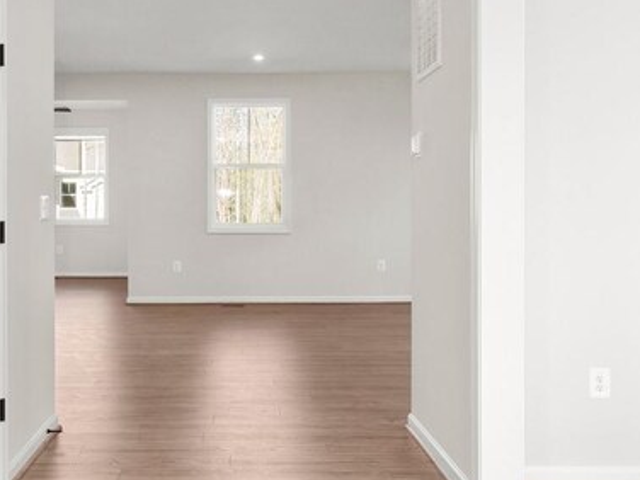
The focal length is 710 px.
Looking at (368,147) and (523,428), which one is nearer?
(523,428)

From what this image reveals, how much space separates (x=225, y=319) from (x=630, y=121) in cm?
483

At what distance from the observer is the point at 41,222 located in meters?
3.29

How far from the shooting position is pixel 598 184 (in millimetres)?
3090

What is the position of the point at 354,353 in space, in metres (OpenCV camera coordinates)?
(0.26, 0.89, 5.72)

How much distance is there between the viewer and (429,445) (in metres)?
3.40

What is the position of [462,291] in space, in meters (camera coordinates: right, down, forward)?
(0.56, 0.21, 2.94)

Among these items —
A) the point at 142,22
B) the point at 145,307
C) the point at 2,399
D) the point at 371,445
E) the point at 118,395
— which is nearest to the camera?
the point at 2,399

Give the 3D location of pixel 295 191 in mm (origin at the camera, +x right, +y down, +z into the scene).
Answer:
(-305, -583, 8458)

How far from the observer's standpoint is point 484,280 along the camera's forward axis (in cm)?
274

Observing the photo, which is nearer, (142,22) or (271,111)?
(142,22)

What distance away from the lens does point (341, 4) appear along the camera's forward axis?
18.0 feet

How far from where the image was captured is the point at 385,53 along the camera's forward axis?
7.41 meters

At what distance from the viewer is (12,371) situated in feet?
9.49

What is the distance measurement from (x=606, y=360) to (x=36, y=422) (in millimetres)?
2552

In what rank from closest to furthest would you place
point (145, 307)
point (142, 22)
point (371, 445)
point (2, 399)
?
point (2, 399) → point (371, 445) → point (142, 22) → point (145, 307)

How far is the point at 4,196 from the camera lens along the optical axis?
8.93ft

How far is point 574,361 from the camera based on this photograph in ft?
10.2

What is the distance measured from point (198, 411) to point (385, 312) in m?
4.11

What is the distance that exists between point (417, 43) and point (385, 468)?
205 cm

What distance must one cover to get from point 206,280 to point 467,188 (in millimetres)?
5822

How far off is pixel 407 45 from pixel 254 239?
2.85 meters

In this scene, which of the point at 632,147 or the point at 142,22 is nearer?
the point at 632,147
